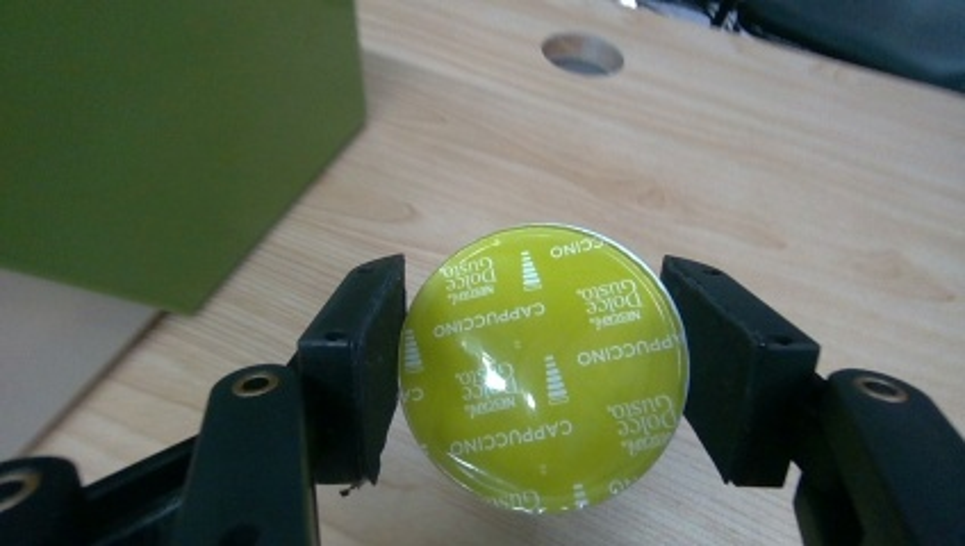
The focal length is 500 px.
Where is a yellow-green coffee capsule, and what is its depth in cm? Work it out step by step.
Pixel: (545, 346)
Opposite edges: (401, 368), (686, 368)
Apparent span = 686 − 401 = 285 px
Actual span ≈ 4.4 cm
Distance = focal length × actual span / apparent span = 500 × 4.4 / 285 = 7.7 cm
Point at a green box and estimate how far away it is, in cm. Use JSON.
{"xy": [183, 105], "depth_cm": 13.2}
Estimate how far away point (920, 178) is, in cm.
25.0
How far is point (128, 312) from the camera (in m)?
0.146
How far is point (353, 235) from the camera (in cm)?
19.2
